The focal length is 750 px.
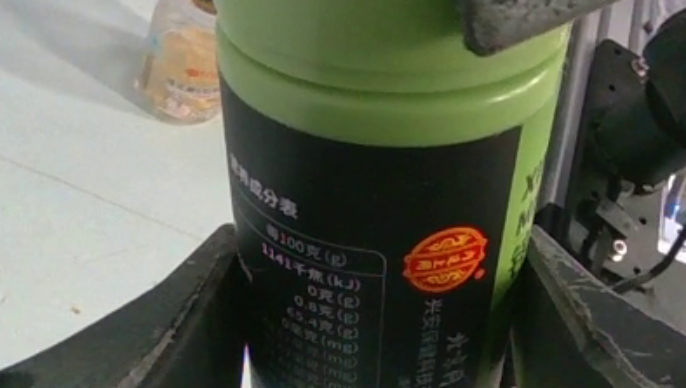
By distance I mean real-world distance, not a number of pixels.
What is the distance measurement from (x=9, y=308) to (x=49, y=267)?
25 millimetres

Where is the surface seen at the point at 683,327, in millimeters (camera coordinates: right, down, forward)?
(225, 88, 482)

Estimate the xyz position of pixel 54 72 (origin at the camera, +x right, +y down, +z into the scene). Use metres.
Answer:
(-0.152, -0.065, 0.406)

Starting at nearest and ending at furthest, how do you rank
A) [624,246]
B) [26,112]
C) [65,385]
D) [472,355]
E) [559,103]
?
[65,385] → [472,355] → [26,112] → [624,246] → [559,103]

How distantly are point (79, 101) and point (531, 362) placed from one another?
33.8cm

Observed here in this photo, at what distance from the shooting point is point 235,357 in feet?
0.42

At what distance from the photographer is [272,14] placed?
3.31 inches

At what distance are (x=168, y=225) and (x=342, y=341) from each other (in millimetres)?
294

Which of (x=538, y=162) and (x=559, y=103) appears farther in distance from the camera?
(x=559, y=103)

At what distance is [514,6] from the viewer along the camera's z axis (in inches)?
2.95

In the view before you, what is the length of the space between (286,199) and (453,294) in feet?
0.09

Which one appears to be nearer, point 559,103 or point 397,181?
point 397,181

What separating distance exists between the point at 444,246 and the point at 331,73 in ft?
0.10

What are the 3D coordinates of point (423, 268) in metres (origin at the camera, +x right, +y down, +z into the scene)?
(0.011, 0.010, 0.104)

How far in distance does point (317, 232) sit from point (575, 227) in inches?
15.96

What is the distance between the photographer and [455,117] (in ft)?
0.29

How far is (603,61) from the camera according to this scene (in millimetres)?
549

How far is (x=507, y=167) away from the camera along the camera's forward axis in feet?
0.32

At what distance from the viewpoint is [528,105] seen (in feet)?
0.30

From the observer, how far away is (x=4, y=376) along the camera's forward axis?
0.08 m

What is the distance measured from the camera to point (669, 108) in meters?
0.46

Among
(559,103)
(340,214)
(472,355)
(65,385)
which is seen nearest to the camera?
(65,385)

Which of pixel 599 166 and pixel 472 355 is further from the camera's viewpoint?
pixel 599 166
